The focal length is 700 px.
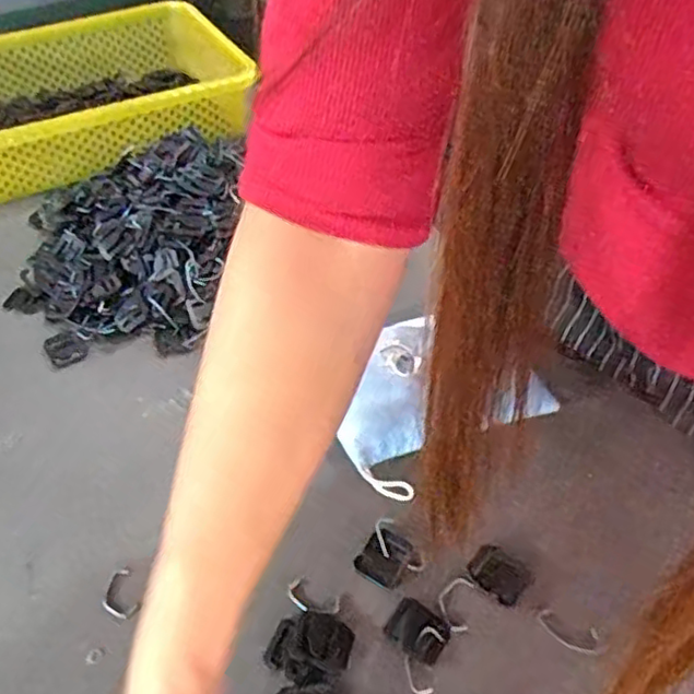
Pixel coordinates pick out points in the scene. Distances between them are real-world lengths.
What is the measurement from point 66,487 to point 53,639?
0.350ft

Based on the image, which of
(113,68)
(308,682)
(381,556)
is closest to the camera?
(308,682)

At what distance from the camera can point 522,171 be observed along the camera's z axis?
0.54 meters

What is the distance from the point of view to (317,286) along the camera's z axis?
30.8 centimetres

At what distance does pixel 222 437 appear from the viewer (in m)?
0.30

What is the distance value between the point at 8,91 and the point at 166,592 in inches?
29.88

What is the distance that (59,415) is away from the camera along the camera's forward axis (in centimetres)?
53.2

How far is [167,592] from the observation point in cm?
29.3

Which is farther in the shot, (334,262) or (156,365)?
(156,365)

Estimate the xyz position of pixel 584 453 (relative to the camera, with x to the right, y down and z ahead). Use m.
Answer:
(0.162, 0.072, 0.501)

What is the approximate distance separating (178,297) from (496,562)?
0.33m

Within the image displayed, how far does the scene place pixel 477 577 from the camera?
45.6 centimetres

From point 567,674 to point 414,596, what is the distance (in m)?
0.09

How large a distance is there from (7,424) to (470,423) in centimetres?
34.9

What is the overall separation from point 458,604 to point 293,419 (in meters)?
0.21

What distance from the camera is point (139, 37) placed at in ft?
2.92

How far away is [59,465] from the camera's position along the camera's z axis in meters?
0.50

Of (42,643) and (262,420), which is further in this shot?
(42,643)

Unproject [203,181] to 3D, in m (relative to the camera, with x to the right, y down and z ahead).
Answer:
(-0.132, -0.152, 0.628)

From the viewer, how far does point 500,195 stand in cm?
54.1

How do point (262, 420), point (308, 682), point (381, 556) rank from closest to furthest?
point (262, 420)
point (308, 682)
point (381, 556)

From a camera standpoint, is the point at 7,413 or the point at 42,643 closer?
the point at 42,643

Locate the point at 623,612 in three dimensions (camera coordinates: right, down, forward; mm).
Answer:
(163, 157, 439)
